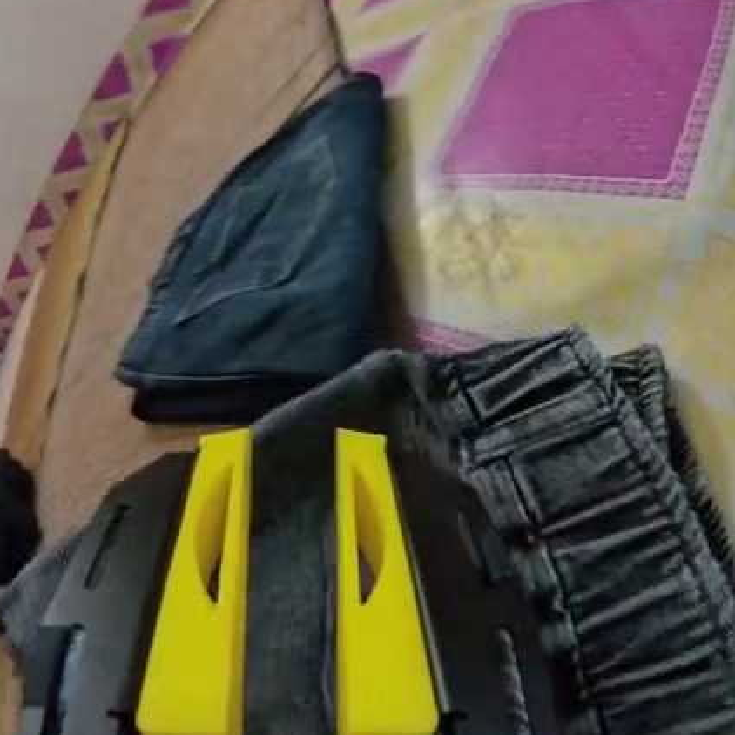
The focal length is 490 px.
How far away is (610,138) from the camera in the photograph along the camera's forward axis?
0.226m

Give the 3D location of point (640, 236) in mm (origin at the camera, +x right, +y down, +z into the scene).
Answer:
(121, -60, 202)

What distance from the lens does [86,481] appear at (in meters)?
0.602

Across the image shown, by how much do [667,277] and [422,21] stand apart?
0.342 meters

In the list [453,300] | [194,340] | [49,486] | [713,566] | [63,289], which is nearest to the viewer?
[713,566]

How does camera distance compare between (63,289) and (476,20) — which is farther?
(63,289)

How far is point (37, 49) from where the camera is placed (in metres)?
1.241

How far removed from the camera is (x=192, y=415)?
1.309ft

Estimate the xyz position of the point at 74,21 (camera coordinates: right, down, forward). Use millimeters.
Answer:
(-878, -1154, 1207)

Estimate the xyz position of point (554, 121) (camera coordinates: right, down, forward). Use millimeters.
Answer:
(107, -139, 254)

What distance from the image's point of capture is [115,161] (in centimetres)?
134.1

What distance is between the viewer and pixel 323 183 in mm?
325

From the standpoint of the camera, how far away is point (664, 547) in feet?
0.433

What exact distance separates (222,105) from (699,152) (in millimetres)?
736

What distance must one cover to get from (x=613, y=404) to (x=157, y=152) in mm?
1064

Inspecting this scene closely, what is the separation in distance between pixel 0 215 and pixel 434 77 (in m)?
2.222

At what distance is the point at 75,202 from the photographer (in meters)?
1.742

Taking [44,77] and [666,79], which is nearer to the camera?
[666,79]

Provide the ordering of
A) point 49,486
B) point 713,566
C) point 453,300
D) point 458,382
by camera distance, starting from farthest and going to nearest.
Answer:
point 49,486
point 453,300
point 458,382
point 713,566

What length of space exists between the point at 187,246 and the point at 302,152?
0.543 feet

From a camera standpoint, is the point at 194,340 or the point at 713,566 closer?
the point at 713,566

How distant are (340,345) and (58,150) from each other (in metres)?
1.964

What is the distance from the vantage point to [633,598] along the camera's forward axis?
0.428ft
